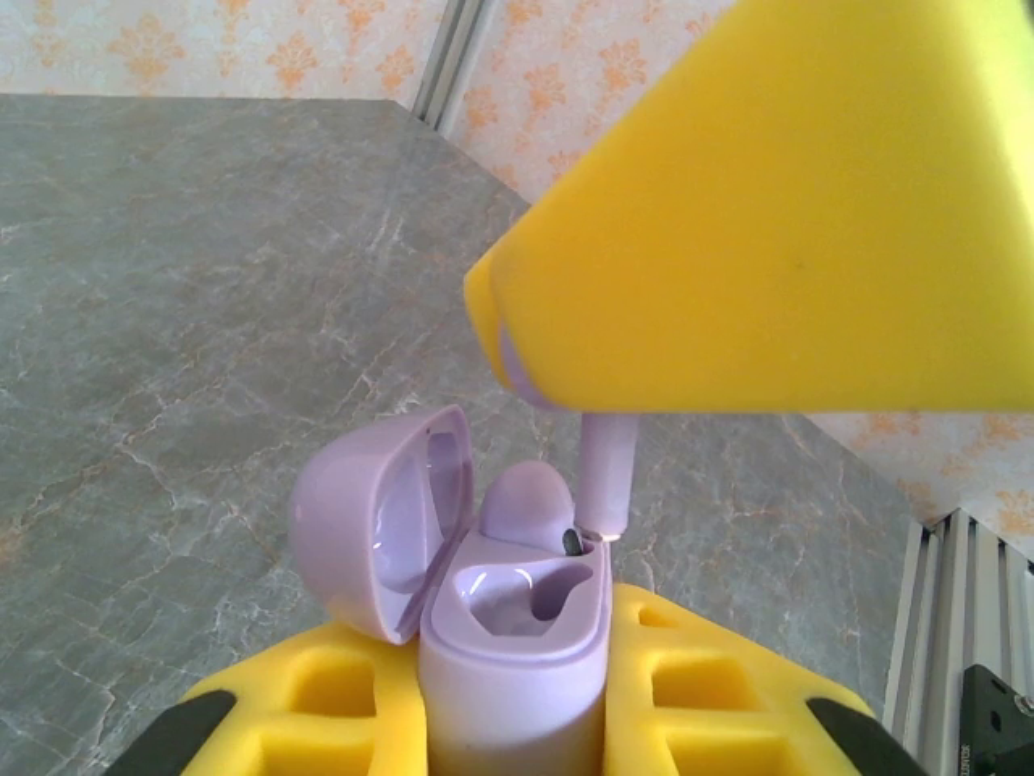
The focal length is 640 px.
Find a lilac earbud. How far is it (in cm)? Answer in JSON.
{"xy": [529, 505], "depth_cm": 8.3}
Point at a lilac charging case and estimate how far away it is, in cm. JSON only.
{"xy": [508, 613], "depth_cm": 7.5}
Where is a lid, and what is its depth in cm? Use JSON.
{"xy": [382, 501], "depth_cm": 6.8}
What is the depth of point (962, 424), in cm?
58.5
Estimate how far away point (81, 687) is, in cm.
22.3
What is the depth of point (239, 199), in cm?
47.6
